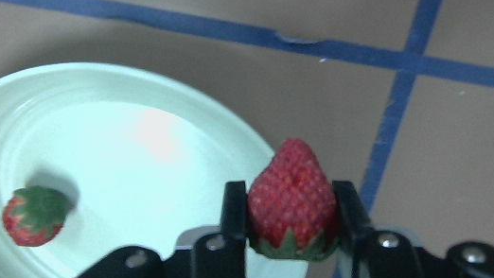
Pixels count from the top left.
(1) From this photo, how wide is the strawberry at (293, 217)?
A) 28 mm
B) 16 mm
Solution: A
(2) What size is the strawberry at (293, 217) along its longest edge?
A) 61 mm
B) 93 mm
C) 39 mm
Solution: C
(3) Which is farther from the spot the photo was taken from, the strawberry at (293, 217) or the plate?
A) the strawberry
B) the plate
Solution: B
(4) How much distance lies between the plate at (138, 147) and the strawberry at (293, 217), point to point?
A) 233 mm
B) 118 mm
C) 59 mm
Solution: B
